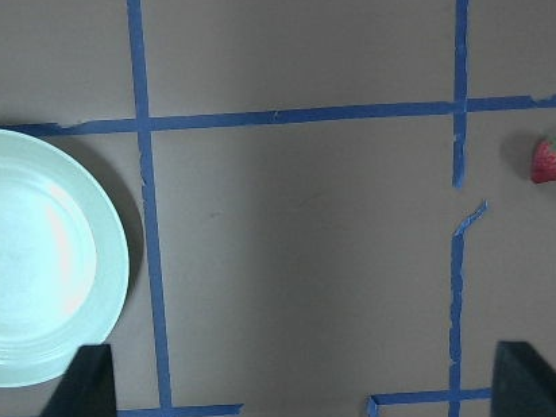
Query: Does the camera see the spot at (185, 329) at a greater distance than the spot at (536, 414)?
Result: Yes.
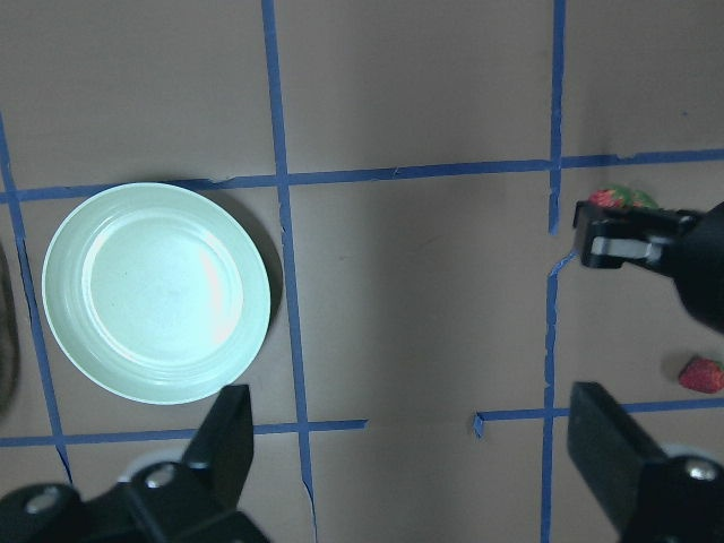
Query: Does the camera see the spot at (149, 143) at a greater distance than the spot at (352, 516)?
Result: No.
